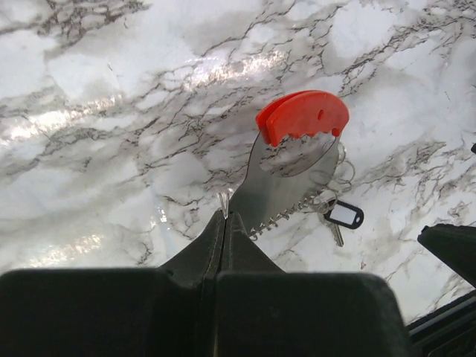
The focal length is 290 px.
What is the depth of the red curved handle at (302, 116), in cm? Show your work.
Real size ≈ 2.7 cm
Edge pixels: (298, 91), (305, 135)
Size in the image = √((305 - 298)² + (135 - 91)²) = 45 px
Distance = focal length × real size / size in the image = 290 × 2.7 / 45 = 17.4 cm
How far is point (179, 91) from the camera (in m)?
0.212
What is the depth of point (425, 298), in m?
0.347
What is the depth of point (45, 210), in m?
0.201
